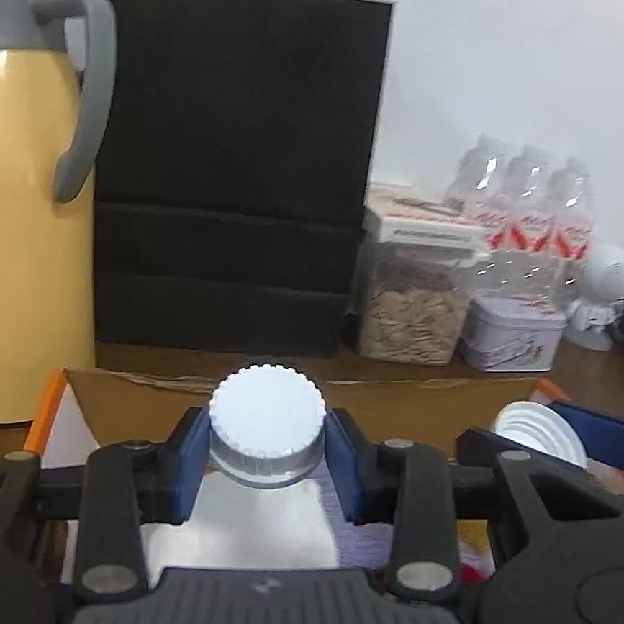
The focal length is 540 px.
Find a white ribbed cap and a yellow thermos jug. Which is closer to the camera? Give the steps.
White ribbed cap: pixel (265, 411), depth ≈ 14.2 cm
Yellow thermos jug: pixel (2, 151), depth ≈ 28.6 cm
Compare the depths: 14.2 < 28.6
Answer: white ribbed cap
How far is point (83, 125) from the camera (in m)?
0.281
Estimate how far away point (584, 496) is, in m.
0.074
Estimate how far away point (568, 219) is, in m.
0.564
